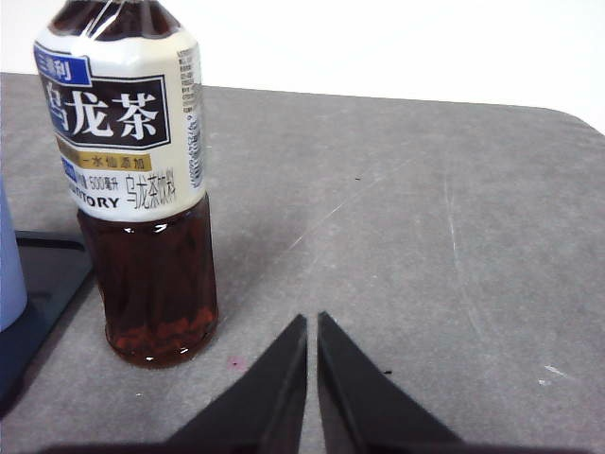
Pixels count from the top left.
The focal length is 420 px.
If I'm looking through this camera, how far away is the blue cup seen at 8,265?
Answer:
Approximately 24.2 cm
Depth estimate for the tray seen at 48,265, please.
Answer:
Approximately 30.5 cm
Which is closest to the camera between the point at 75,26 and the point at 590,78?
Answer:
The point at 75,26
